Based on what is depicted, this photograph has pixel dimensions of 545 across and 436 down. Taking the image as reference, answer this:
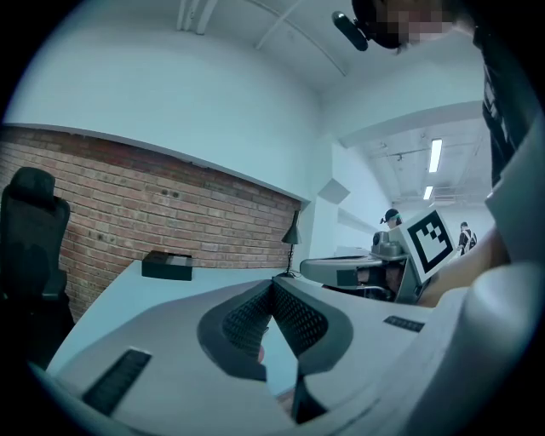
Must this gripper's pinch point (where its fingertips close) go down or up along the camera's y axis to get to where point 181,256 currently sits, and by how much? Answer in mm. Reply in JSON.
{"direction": "down", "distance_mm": 188}

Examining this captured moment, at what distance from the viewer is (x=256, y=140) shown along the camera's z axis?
831 mm

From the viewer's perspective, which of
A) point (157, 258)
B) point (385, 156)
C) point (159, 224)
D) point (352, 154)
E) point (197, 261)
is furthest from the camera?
point (385, 156)

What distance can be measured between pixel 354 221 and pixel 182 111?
8.038 ft

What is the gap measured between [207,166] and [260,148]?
383 mm

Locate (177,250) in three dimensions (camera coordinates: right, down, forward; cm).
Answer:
(-58.0, 21.3, 66.5)

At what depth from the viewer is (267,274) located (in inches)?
34.58

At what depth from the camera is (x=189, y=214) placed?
28.08 inches

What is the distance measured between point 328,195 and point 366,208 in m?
1.653

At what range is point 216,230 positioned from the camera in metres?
0.811

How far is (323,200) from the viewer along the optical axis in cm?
116.1

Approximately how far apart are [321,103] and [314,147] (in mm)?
866

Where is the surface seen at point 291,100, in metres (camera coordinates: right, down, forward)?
(0.193, -1.190, 1.045)

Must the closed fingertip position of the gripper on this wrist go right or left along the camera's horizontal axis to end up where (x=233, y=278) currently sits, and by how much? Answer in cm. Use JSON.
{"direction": "left", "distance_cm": 24.2}

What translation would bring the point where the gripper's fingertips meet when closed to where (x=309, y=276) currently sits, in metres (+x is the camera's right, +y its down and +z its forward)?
(0.041, 0.028, 0.049)

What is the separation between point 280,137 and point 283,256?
102.7cm

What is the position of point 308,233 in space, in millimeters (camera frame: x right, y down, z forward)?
(318, 158, 1107)

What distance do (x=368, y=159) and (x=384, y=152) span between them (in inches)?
16.33

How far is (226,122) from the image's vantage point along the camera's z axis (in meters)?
0.703

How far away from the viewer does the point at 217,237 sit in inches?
31.97

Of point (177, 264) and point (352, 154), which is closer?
point (177, 264)

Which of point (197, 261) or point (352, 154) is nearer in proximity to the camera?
point (197, 261)

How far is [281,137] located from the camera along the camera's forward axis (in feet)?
3.152

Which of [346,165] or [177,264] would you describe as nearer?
[177,264]

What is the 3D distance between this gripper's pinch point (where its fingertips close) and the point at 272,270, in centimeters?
95.9

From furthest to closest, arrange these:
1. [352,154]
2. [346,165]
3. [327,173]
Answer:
1. [352,154]
2. [346,165]
3. [327,173]

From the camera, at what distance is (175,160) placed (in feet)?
2.134
